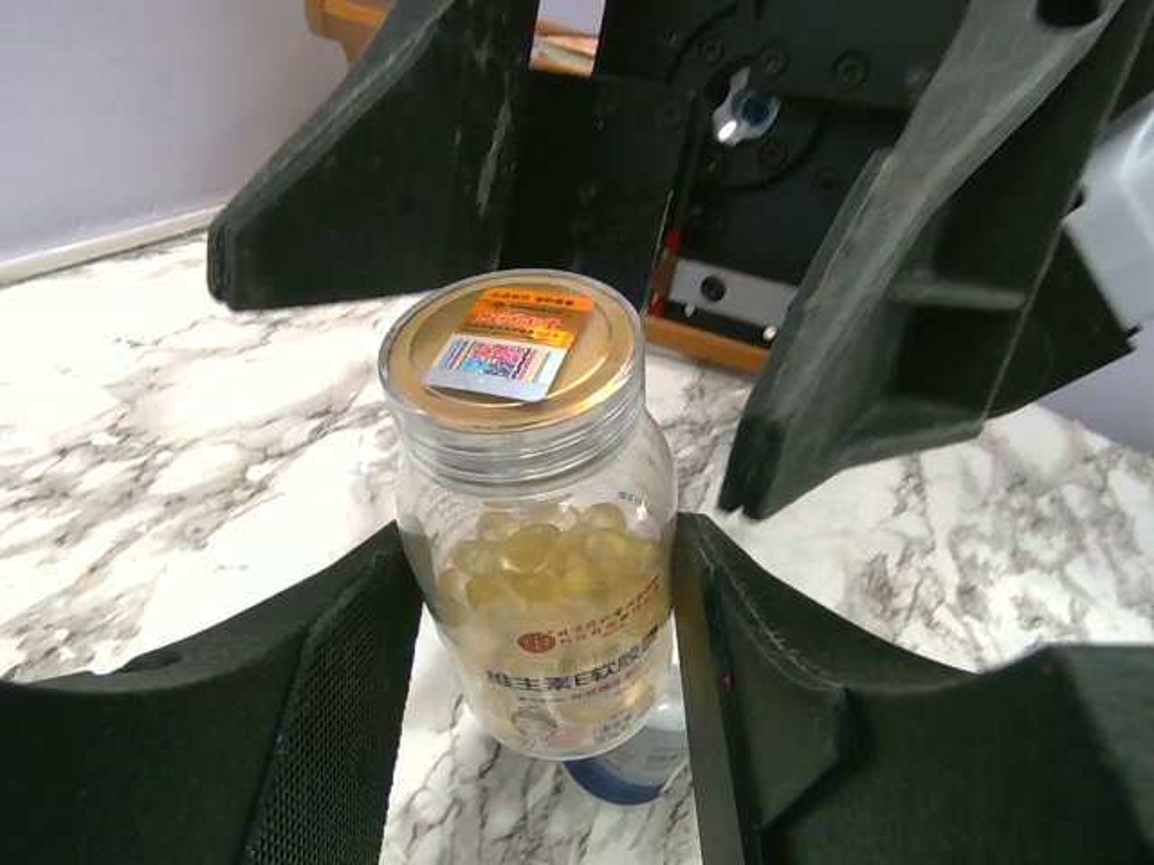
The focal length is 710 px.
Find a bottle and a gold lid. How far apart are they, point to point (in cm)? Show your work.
Bottle: at (538, 482), depth: about 10.0 cm
Gold lid: at (599, 364), depth: about 9.7 cm
Offset across the image: about 1.8 cm
Depth offset = 10.0 - 9.7 = 0.3 cm
Distance = sqrt(offset across the image^2 + depth offset^2) = sqrt(1.8^2 + 0.3^2) = 1.8 cm
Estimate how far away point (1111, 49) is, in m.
0.103
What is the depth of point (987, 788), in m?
0.041
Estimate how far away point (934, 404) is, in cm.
11.9
